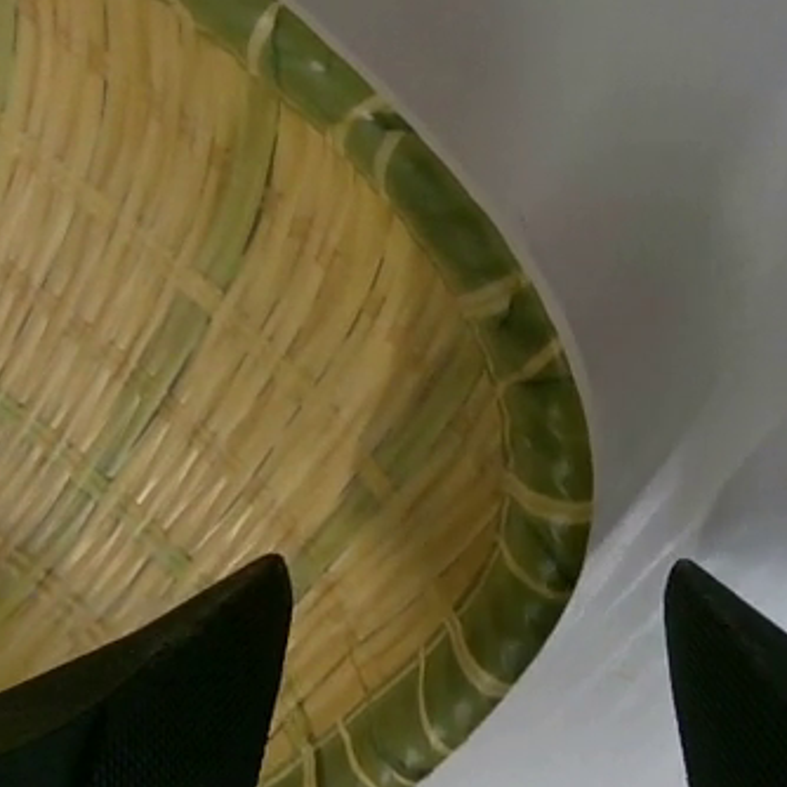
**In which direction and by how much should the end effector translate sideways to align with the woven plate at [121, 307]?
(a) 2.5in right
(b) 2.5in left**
b

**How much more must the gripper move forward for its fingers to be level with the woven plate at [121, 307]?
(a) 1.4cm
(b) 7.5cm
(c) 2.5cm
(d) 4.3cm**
d

